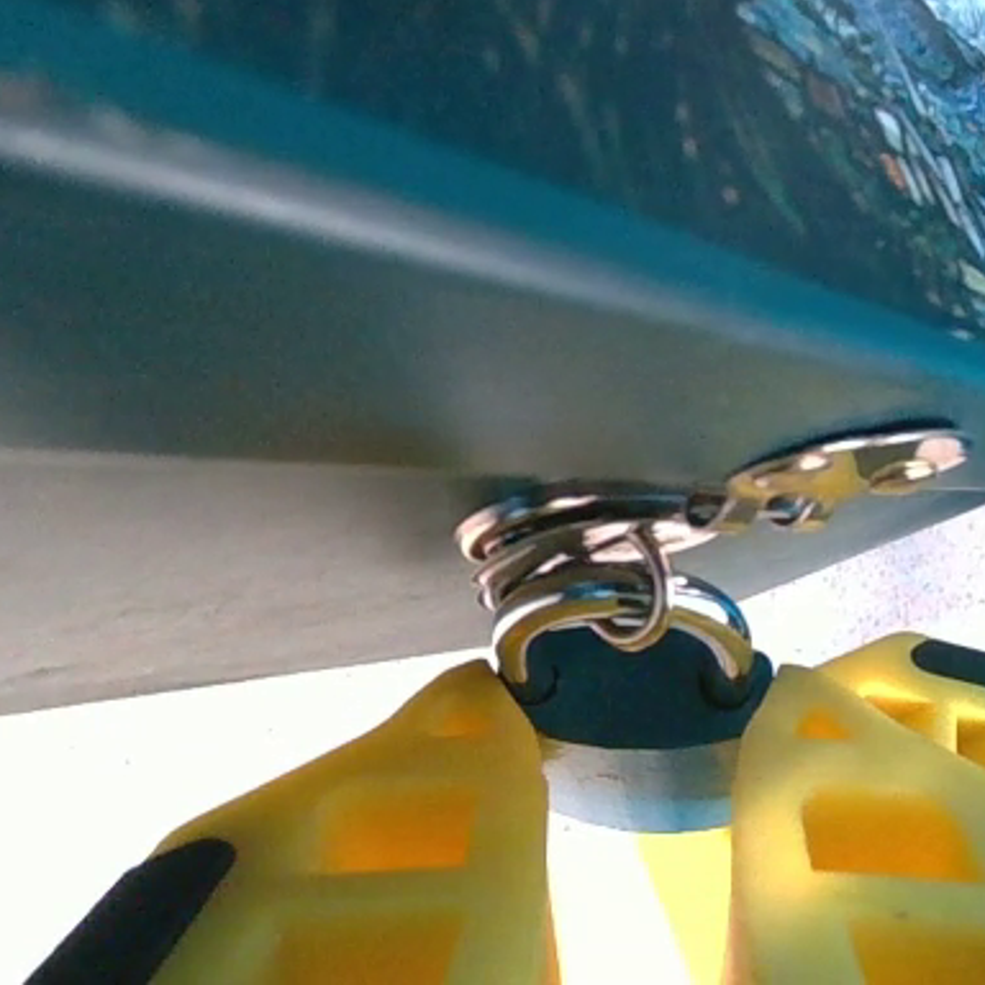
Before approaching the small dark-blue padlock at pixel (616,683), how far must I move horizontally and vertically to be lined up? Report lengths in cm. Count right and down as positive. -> (-0.2, -0.9)
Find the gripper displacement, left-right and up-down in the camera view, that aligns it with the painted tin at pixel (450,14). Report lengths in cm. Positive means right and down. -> (-0.8, -6.7)
